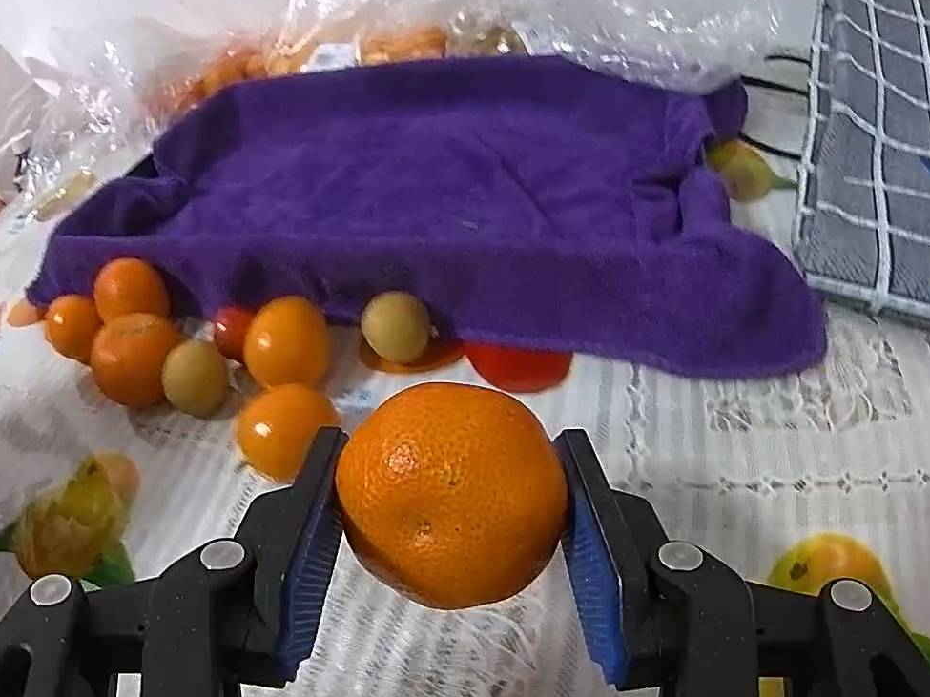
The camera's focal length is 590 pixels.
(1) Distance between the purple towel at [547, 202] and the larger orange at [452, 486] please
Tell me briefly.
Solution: Approximately 8.0 inches.
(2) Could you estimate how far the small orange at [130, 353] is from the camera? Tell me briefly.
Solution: Looks like 8.1 inches.
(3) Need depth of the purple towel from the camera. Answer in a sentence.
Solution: That's 10.7 inches.
